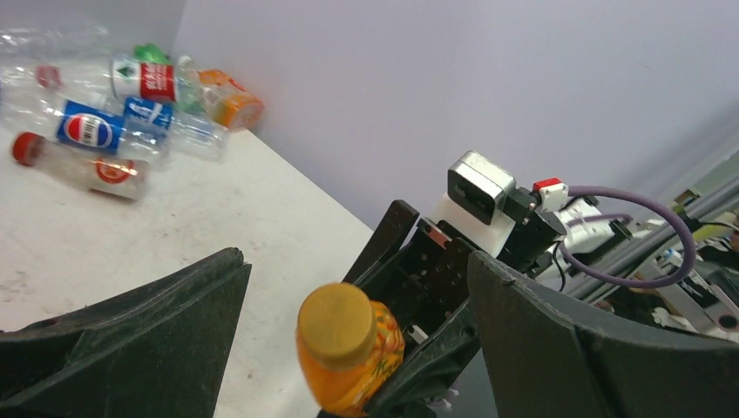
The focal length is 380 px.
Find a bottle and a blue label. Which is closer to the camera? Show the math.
Bottle: pixel (347, 335), depth ~ 18.1 cm
Blue label: pixel (91, 128), depth ~ 52.7 cm
Comparison: 18.1 < 52.7
Closer to the camera: bottle
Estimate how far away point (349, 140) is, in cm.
82.8
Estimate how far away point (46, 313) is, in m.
0.388
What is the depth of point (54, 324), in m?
0.075
